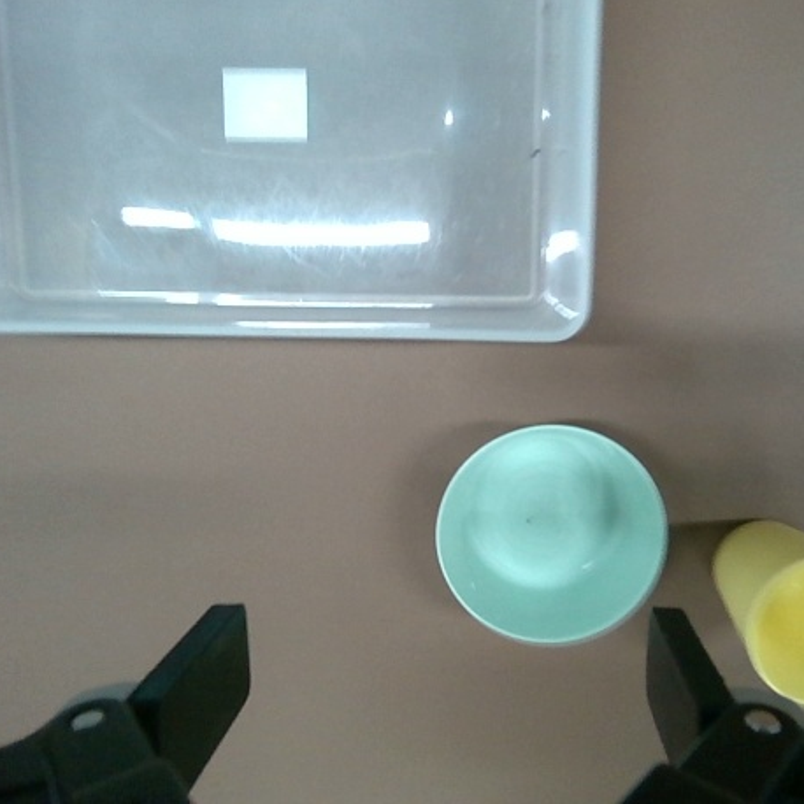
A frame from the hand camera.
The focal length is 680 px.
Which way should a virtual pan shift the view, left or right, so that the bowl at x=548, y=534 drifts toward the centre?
Right
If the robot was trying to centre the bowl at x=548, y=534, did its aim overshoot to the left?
Yes
